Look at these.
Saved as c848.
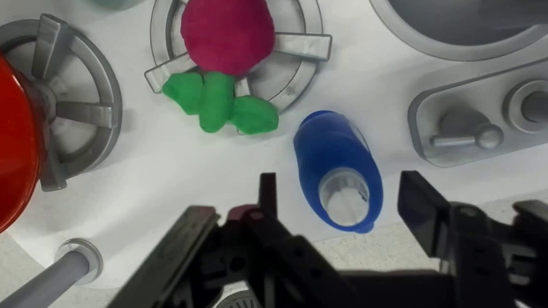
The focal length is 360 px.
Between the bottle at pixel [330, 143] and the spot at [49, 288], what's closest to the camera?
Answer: the bottle at pixel [330, 143]
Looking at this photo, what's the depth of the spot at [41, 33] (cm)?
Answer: 26.8 centimetres
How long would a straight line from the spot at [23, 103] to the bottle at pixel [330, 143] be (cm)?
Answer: 19.1 centimetres
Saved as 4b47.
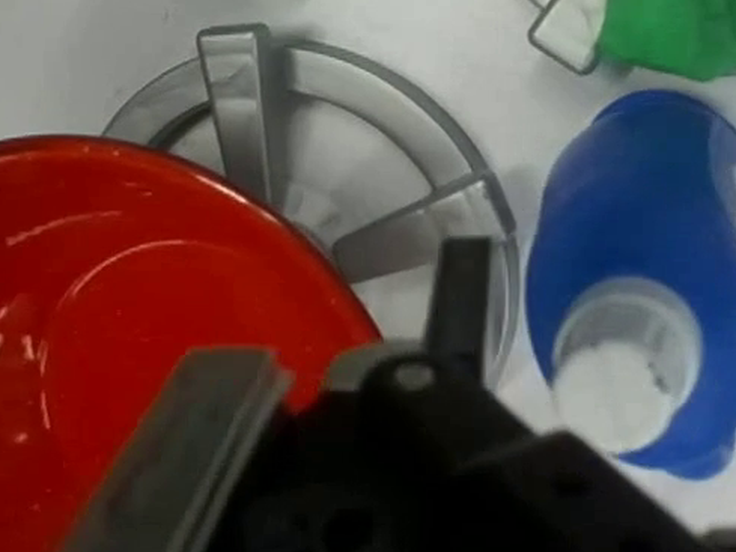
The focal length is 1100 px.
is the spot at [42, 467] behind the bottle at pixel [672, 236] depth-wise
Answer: yes
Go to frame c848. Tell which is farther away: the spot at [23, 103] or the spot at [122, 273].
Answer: the spot at [122, 273]
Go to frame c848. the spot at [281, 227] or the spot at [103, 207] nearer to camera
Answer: the spot at [281, 227]
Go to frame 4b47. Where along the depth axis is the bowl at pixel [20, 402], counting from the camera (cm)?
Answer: 32.3 centimetres
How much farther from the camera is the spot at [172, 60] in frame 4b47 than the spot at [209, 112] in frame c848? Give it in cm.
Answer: 7.2 centimetres
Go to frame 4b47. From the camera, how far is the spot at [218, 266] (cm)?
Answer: 30.5 centimetres
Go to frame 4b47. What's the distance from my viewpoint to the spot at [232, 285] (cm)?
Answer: 30.7 centimetres
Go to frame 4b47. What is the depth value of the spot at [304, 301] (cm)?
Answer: 29.5 centimetres
